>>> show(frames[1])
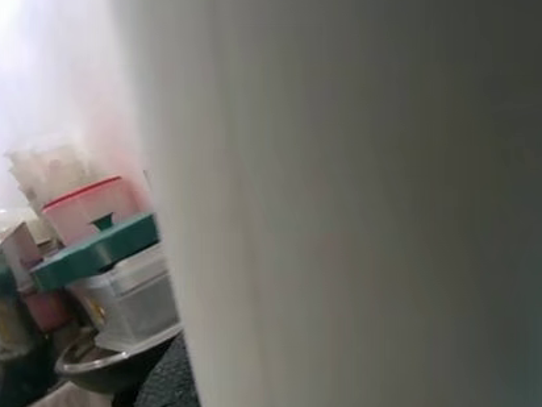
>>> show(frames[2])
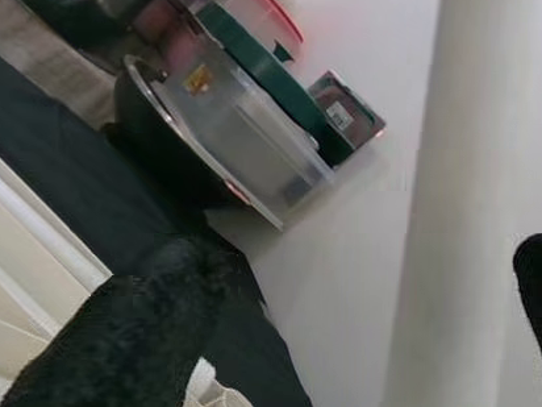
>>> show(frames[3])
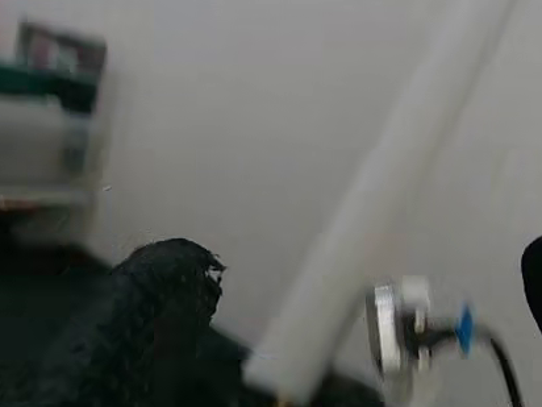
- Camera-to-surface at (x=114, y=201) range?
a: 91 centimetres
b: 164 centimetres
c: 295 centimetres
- a
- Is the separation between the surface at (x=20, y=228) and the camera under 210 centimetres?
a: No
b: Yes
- b
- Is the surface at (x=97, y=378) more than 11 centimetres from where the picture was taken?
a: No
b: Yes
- a
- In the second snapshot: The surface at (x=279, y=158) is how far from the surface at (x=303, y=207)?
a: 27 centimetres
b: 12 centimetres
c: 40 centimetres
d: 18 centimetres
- b
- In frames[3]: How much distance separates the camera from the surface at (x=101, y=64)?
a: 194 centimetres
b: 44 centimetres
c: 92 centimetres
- c
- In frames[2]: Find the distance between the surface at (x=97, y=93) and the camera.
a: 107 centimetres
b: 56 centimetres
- a
